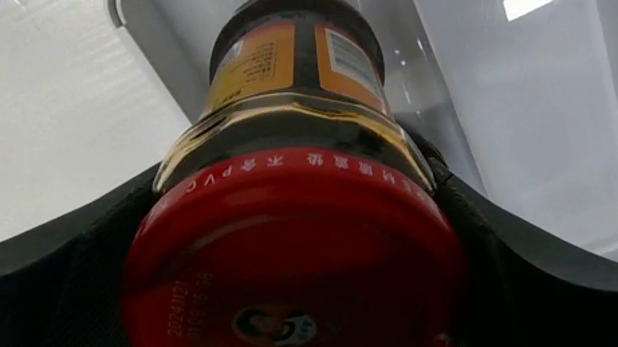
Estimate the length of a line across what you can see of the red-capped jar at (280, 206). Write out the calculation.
Actual span ≈ 6.2 cm
Edges: (167, 157), (464, 287)
Span in the image = sqrt((464 - 167)^2 + (287 - 157)^2) = 324 px
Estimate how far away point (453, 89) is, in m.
0.255
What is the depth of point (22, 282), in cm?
6.8
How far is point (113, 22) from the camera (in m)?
0.192
